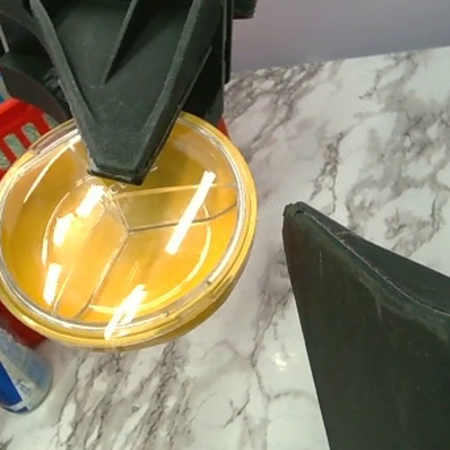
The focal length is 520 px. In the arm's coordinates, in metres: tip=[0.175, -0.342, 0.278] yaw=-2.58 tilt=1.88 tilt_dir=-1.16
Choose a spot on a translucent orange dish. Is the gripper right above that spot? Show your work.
Translucent orange dish: at (105, 263)
Going straight down, the gripper lands at: (135, 217)
Gap right in the picture ≈ -0.008 m
Gap up in the picture ≈ -0.016 m
Picture right, in the arm's axes = (cos(yaw), sin(yaw)) = (cos(-2.58), sin(-2.58)) = (-0.846, -0.533)
Picture up, in the arm's axes = (-sin(yaw), cos(yaw)) = (0.533, -0.846)
Move = gap right * picture right + gap up * picture up = -0.008 * (-0.846, -0.533) + (-0.016) * (0.533, -0.846) = (-0.002, 0.018) m
New position = tip + move = (0.175, -0.342) + (-0.002, 0.018) = (0.173, -0.324) m
Length of the move = sqrt((-0.002)^2 + 0.018^2) = 0.018 m
Lined up (within 0.02 m)? 0.018 < 0.02, so yes
